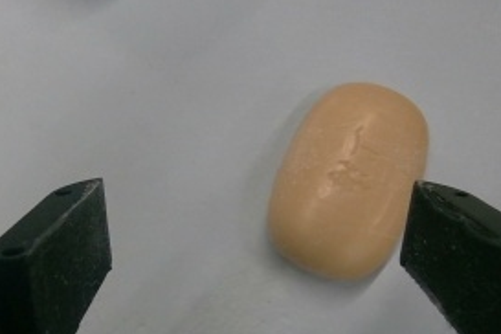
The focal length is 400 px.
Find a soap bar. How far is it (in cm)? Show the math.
Pixel: (353, 162)
Opposite edges: (314, 273), (381, 86)
Span in pixels = √((381 − 314)² + (273 − 86)²) = 199 px
Actual span ≈ 8.9 cm
Distance = focal length × actual span / span in pixels = 400 × 8.9 / 199 = 17.9 cm
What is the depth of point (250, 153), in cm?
19.7
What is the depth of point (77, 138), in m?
0.203
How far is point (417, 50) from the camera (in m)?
0.211
